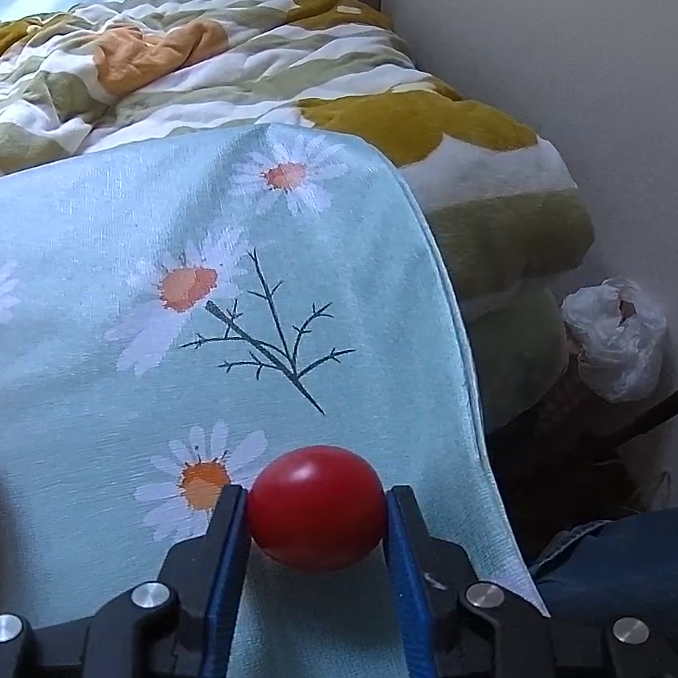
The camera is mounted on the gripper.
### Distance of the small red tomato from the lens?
10.5 cm.

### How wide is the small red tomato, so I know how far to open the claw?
3.2 cm.

